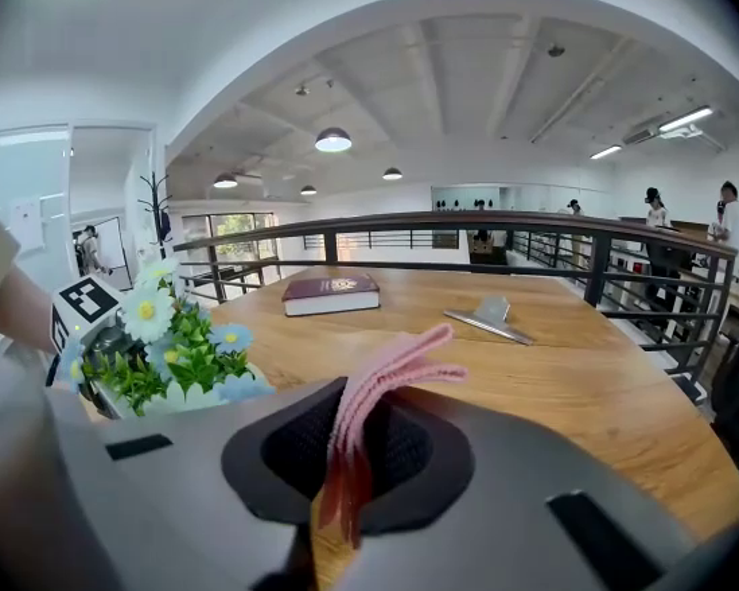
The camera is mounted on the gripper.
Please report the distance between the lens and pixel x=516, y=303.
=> Somewhere near 44.8 centimeters.
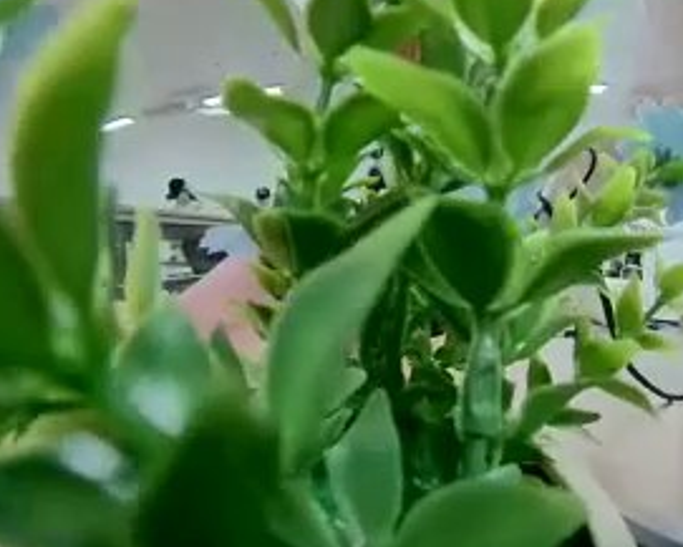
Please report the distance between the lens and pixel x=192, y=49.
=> Somewhere near 413.6 centimeters.
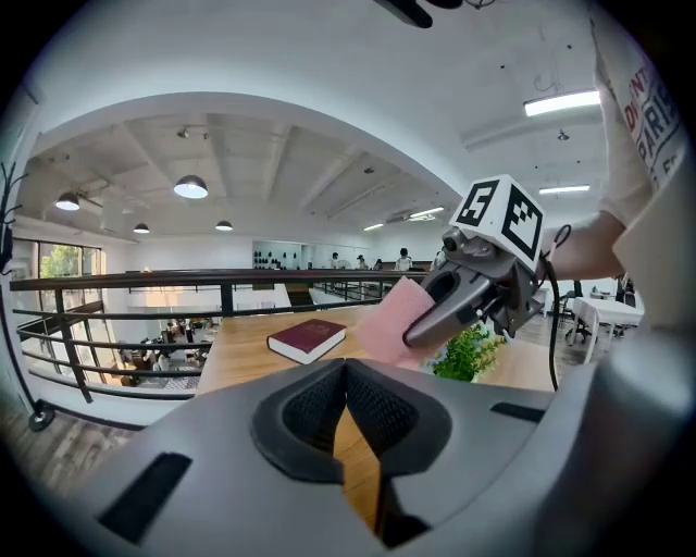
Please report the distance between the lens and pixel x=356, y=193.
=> Somewhere near 469.7 centimeters.
